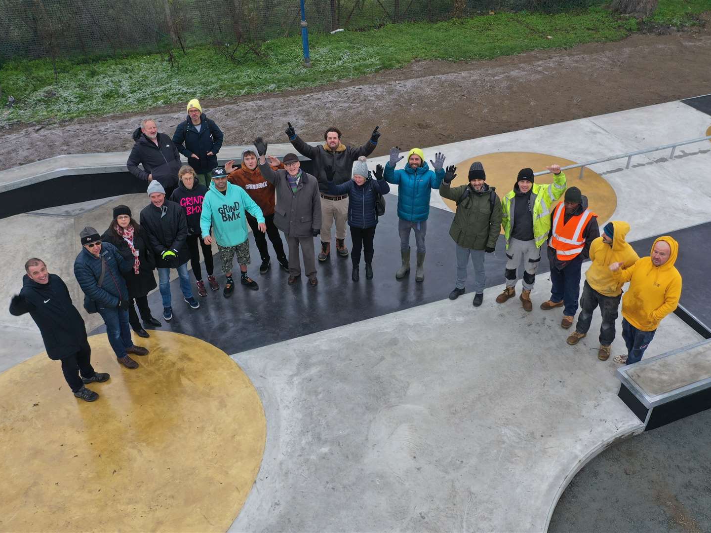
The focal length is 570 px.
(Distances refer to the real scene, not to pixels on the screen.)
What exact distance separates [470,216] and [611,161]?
493 centimetres

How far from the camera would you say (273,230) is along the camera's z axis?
291 inches

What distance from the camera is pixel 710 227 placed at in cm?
812

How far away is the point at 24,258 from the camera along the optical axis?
806cm

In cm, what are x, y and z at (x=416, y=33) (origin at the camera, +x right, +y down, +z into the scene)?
(180, -682, 1669)

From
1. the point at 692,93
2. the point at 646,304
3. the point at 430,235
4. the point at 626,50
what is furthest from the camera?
the point at 626,50

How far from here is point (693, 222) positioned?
27.0 ft

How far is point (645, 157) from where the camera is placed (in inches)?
393

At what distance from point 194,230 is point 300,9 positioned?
1162 cm

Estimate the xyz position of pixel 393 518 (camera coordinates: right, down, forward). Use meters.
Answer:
(0.31, 2.08, 4.70)

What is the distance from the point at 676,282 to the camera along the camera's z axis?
5159mm

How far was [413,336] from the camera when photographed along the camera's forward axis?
6.46 metres

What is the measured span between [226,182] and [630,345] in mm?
4676

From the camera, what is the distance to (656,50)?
14816 mm

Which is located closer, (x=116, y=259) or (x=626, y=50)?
(x=116, y=259)

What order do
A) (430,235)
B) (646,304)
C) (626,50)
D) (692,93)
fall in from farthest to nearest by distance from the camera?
1. (626,50)
2. (692,93)
3. (430,235)
4. (646,304)

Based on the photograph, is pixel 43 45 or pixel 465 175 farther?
pixel 43 45

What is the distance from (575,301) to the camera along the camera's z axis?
6.40 m

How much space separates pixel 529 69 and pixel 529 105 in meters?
2.27

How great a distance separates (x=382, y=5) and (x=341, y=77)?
16.3 feet

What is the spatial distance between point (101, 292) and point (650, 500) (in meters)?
5.37

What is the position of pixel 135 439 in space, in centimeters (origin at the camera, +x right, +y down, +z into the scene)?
(-208, 164, 543)

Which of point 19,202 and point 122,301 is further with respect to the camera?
point 19,202
